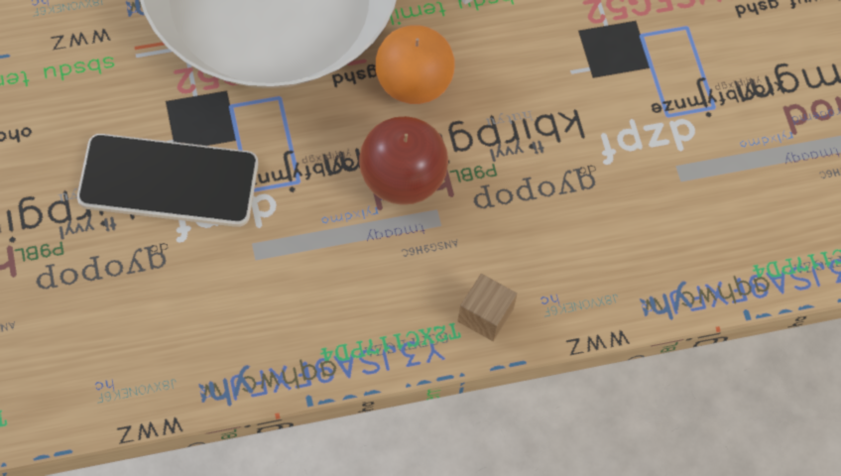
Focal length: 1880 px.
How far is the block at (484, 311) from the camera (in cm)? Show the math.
True span ≈ 4.7 cm
Endpoints: (473, 330), (500, 284)
Span in pixels = √((500 − 473)² + (330 − 284)²) = 53 px
Distance from the camera = focal length × true span ÷ span in pixels = 1880 × 4.7 ÷ 53 = 166.7 cm
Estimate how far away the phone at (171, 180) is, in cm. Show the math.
True span ≈ 15.2 cm
Endpoints: (82, 170), (252, 190)
Span in pixels = √((252 − 82)² + (190 − 170)²) = 171 px
Distance from the camera = focal length × true span ÷ span in pixels = 1880 × 15.2 ÷ 171 = 167.1 cm
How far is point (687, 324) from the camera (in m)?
1.64
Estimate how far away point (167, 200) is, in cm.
165.7
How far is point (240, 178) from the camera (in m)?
1.67
